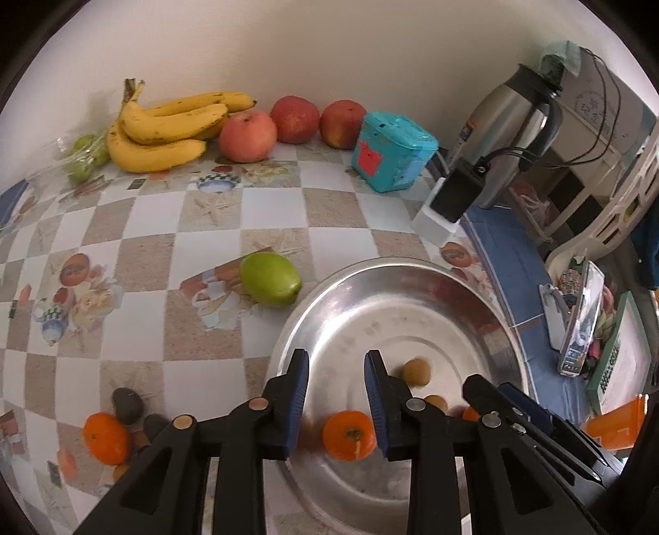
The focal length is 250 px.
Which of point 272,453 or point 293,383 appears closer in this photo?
point 272,453

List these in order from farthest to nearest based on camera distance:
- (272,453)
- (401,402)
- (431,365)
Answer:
(431,365), (401,402), (272,453)

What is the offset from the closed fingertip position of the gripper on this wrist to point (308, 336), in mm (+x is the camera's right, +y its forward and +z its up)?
(-17, 44, 2)

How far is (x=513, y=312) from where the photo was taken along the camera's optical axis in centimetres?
26.4

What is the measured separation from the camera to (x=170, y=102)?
217mm

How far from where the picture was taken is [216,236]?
0.21m

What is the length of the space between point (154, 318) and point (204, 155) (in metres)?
0.23

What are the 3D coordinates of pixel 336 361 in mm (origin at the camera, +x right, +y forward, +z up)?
(2, 188, -55)

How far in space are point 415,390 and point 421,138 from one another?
26.6 centimetres

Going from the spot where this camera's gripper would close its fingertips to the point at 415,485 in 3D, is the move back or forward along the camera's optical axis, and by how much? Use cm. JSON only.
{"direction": "back", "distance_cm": 8.2}

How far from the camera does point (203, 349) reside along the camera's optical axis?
168mm

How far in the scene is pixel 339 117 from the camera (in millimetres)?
293

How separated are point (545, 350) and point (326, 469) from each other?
317 mm

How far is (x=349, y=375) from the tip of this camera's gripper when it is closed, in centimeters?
6.4

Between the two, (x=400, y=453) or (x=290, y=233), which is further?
(x=290, y=233)

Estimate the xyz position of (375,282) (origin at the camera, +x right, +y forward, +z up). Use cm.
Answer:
(3.5, 20.8, 0.6)

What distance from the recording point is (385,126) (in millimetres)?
236

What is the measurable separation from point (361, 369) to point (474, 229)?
274 millimetres

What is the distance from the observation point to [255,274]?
175mm

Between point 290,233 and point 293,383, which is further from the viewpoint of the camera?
point 290,233

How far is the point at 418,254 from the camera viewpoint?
26.4 centimetres

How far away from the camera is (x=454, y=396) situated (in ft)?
0.64

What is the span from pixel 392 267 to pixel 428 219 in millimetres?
103

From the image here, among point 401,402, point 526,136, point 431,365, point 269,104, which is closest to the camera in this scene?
point 401,402

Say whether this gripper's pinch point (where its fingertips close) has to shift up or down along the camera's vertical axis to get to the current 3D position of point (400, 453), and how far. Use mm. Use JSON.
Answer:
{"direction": "down", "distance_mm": 17}

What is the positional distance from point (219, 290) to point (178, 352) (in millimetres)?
61

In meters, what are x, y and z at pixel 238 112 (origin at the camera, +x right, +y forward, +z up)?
(-0.131, 0.266, 0.243)
